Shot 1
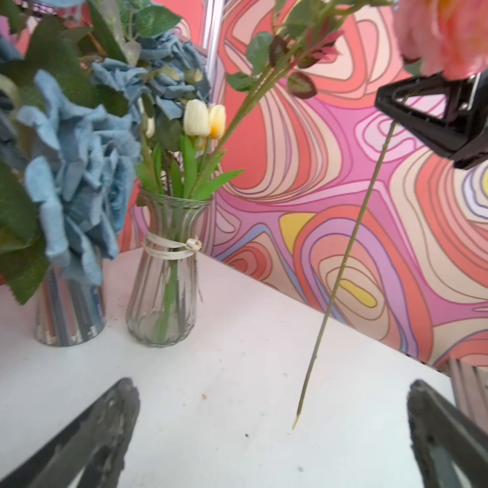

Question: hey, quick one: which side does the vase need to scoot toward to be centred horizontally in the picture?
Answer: right

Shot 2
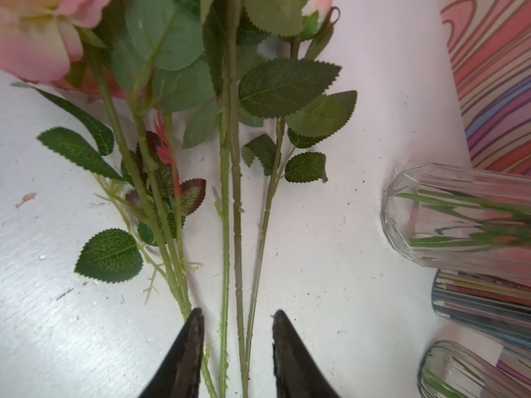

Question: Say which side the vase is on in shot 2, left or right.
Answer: right

